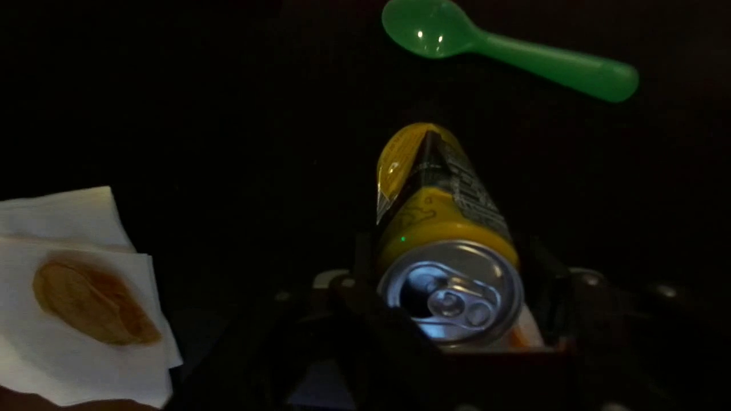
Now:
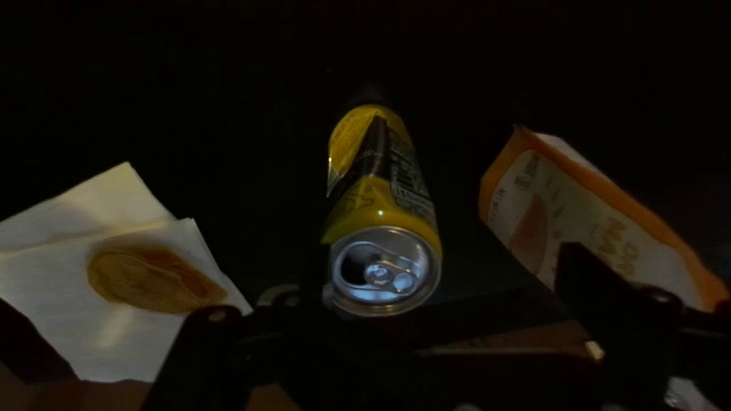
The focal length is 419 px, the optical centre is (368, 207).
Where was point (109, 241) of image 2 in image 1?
[66, 253]
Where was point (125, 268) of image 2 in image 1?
[71, 283]
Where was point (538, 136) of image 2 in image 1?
hidden
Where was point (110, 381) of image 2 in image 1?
[18, 390]
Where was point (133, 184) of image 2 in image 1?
[107, 208]
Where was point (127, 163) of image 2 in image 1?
[107, 187]
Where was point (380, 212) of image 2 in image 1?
moved
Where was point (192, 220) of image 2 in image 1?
[149, 257]
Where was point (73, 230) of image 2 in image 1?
[37, 233]
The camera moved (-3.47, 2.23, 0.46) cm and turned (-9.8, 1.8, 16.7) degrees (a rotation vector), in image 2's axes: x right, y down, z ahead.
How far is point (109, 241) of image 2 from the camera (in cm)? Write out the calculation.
Same point in image 1: (66, 253)
Lens distortion: small
Without the rotation = (66, 253) rotated by (9.8, -1.8, -16.7) degrees = (68, 269)
Parallax in x = 68 - 109 = -41 px
Pixels from centre = 68 - 368 = -300 px
Depth = (focal length × move right - pixels from centre × move ahead) / parallax = (419 × (-3.47) - (-300) × 0.46) / (-41) = (-1453.93 - (-138)) / (-41) = -1315.93 / (-41) = 32.1 cm
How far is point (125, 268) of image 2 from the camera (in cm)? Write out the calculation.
Same point in image 1: (71, 283)
Lens distortion: small
Without the rotation = (71, 283) rotated by (9.8, -1.8, -16.7) degrees = (85, 295)
Parallax in x = 85 - 125 = -40 px
Pixels from centre = 85 - 368 = -283 px
Depth = (focal length × move right - pixels from centre × move ahead) / parallax = (419 × (-3.47) - (-283) × 0.46) / (-40) = (-1453.93 - (-130.18)) / (-40) = -1323.75 / (-40) = 33.1 cm
